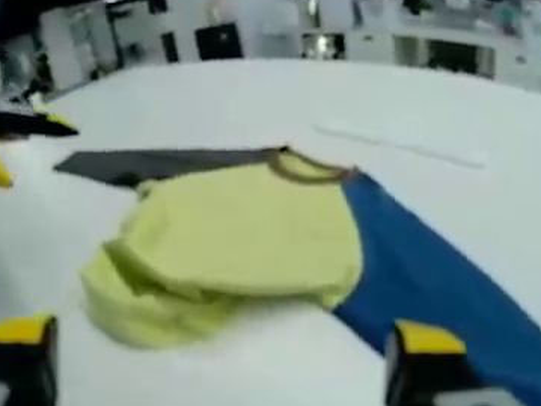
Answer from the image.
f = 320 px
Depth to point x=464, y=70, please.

I'd estimate 254.2 cm.

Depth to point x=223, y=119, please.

I'd estimate 65.2 cm.

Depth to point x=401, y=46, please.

I'd estimate 216.6 cm.

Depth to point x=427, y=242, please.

I'd estimate 29.5 cm.

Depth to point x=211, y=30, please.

I'd estimate 244.9 cm.

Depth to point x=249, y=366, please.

I'd estimate 21.5 cm.

